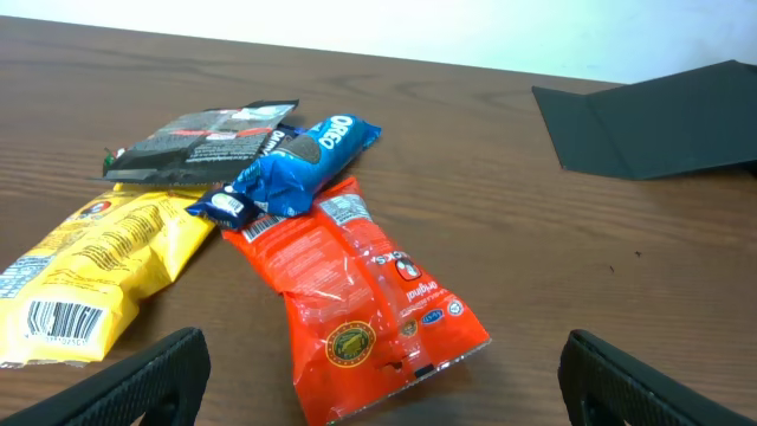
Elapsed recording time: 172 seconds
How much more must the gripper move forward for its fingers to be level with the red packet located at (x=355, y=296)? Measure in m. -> 0.107
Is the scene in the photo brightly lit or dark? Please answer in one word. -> Bright
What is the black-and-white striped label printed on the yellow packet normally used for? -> Scanning to identify the product
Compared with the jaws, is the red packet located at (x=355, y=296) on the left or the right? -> left
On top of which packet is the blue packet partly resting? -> The red packet
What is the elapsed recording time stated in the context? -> The elapsed recording time is 172 seconds.
